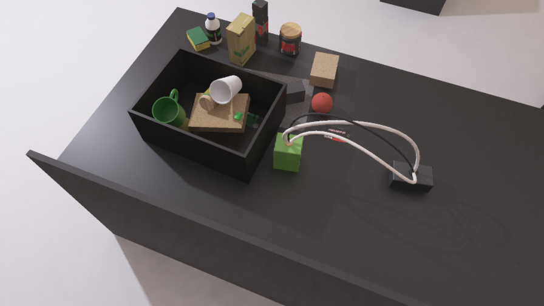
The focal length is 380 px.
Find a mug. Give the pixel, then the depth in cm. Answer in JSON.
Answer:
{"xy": [169, 110], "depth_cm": 120.0}

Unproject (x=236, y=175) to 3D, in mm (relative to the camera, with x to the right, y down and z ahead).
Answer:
(-112, 72, 1191)

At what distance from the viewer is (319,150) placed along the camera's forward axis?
127.3 cm

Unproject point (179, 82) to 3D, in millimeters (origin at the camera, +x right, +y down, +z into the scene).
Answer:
(-333, -254, 1355)

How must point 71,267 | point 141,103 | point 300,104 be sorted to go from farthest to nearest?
point 71,267 > point 300,104 > point 141,103

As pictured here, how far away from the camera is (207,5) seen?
2.60 metres

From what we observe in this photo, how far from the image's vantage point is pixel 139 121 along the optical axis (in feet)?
3.84

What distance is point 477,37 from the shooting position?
2449 millimetres

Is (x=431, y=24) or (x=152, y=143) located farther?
(x=431, y=24)

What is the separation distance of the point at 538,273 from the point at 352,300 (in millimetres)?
531

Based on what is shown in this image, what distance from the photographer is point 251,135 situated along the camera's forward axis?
129.9cm

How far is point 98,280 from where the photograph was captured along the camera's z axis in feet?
5.47

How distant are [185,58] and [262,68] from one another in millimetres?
303

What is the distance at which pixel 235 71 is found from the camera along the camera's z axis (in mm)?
1251

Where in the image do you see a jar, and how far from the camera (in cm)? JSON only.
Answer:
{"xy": [290, 38], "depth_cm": 141.9}

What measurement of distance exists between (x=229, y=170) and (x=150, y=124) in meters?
0.28

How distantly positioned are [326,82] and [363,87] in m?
0.14

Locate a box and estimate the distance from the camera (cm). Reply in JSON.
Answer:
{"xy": [323, 70], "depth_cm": 138.5}

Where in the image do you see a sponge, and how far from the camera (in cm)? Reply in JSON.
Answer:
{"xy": [198, 39], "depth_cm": 148.8}

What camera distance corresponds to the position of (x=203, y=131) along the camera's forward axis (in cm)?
130.6

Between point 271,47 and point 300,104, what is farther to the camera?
point 271,47
